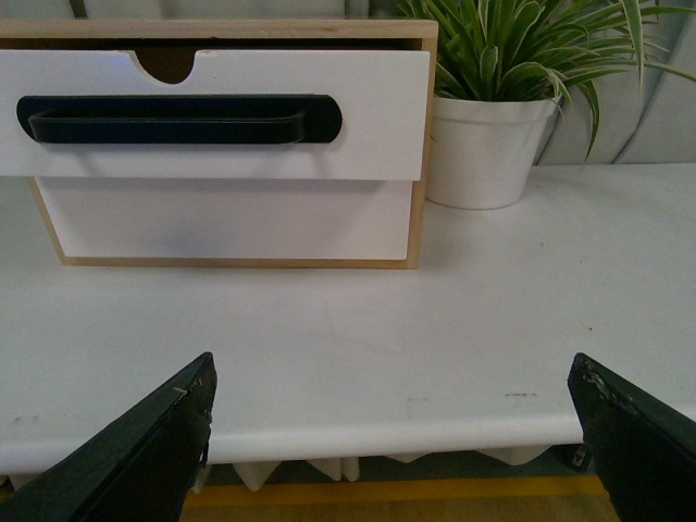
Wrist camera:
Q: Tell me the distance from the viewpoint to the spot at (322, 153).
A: around 29.0 centimeters
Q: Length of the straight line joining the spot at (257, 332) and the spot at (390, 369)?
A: around 11.0 centimeters
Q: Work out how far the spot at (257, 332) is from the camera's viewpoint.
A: around 34.2 centimeters
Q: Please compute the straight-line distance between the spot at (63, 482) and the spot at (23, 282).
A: around 43.4 centimeters
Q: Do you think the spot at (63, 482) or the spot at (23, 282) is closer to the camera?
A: the spot at (63, 482)
